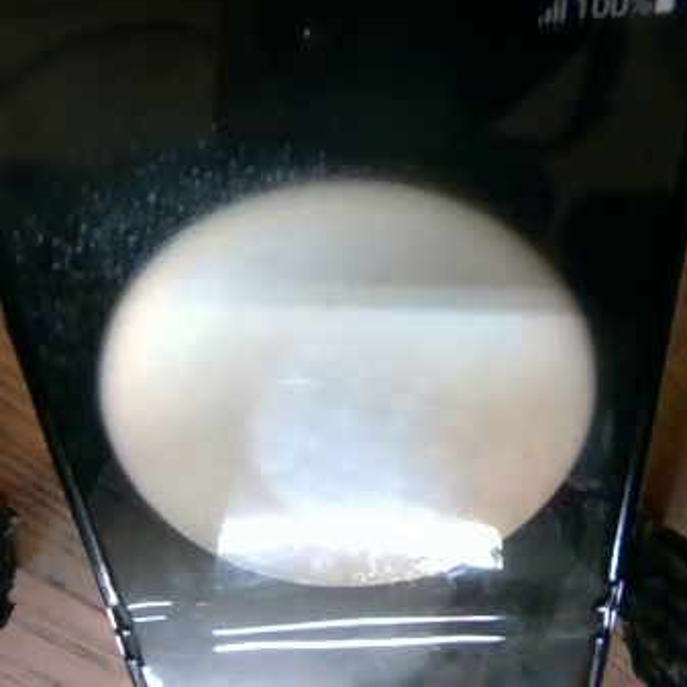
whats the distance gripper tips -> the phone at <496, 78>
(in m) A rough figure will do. 0.07 meters
